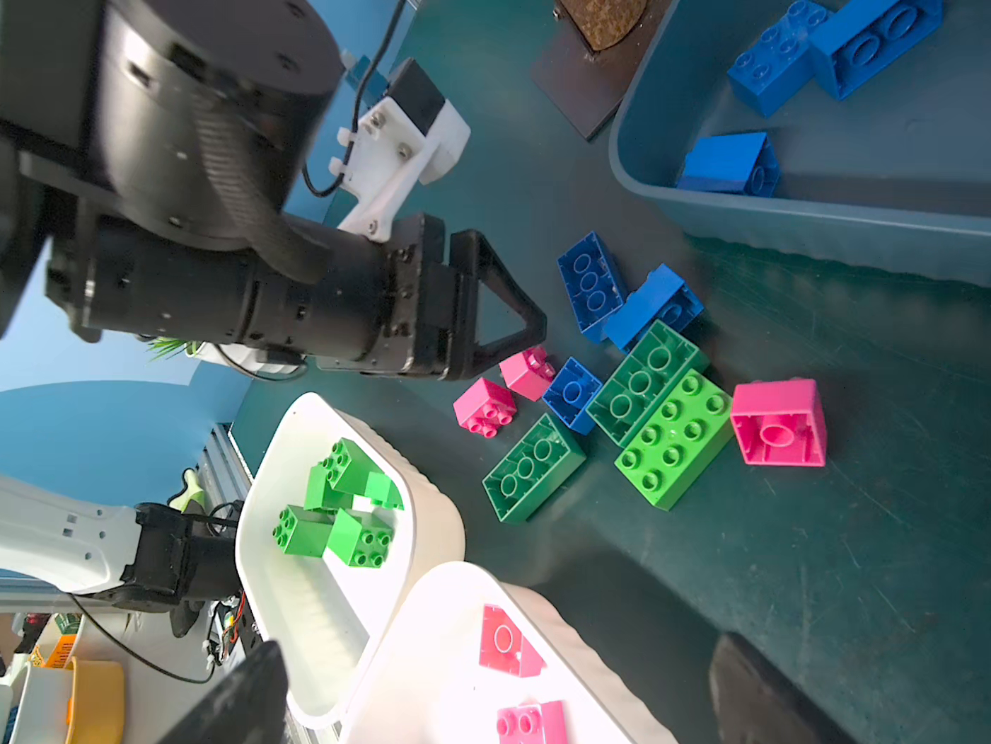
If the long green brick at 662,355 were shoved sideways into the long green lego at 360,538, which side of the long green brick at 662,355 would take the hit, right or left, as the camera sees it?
Left
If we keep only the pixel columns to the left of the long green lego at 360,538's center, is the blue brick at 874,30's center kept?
No
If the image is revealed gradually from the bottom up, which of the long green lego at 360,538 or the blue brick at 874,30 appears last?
The blue brick
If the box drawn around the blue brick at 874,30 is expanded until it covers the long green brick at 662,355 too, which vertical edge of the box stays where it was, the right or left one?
Right
